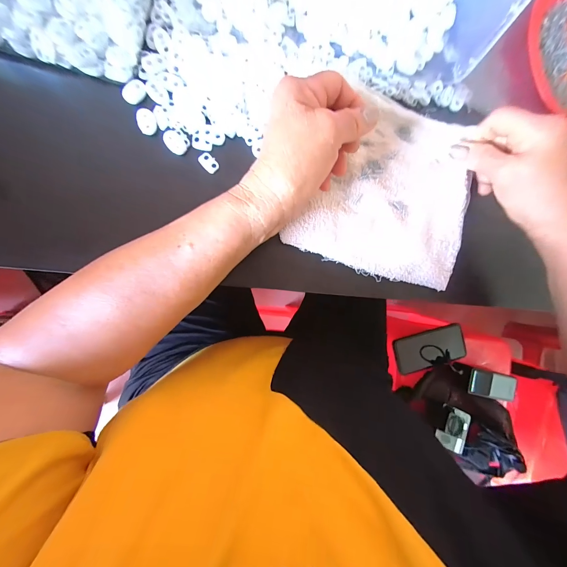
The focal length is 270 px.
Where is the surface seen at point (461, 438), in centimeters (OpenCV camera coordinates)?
(35.1, 30.6, 54.2)

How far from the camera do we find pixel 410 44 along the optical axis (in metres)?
0.293

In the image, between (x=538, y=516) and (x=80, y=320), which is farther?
(x=538, y=516)

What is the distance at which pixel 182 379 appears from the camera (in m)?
0.253

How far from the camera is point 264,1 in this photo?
0.869ft

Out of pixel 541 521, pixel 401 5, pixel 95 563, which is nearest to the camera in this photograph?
pixel 95 563

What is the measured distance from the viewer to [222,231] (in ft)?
0.645

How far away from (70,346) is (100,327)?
0.077 feet

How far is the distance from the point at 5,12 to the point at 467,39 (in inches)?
17.43

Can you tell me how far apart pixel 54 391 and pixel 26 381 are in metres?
0.022

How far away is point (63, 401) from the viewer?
209mm

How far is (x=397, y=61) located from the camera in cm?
29.0

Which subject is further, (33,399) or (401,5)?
(401,5)

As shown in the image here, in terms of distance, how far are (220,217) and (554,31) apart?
1.543 feet

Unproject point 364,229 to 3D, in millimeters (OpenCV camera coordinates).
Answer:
(81, -54, 274)

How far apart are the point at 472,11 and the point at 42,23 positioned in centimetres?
41.9

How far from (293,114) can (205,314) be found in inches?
13.60

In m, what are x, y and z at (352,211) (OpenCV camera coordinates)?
(0.070, -0.072, 0.276)

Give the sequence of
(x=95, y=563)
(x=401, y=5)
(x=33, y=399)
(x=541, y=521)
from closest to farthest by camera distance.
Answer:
1. (x=95, y=563)
2. (x=33, y=399)
3. (x=541, y=521)
4. (x=401, y=5)

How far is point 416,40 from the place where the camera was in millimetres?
295

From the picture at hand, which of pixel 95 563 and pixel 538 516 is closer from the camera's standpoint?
pixel 95 563

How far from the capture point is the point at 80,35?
0.783ft

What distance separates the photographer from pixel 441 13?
29.9cm
